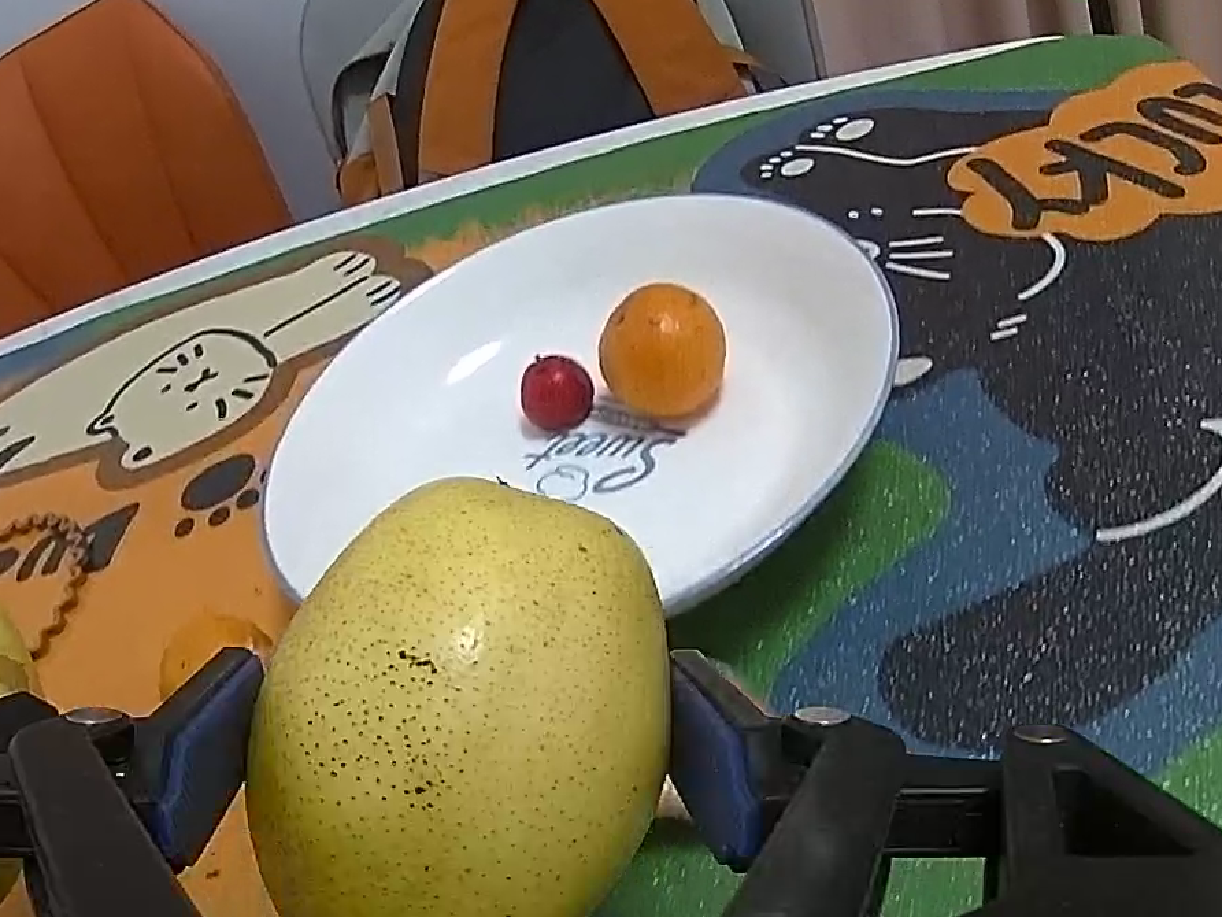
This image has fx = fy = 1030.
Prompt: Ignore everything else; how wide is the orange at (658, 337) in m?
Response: 0.040 m

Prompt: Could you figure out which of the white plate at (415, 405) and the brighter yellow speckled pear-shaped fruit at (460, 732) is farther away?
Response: the white plate

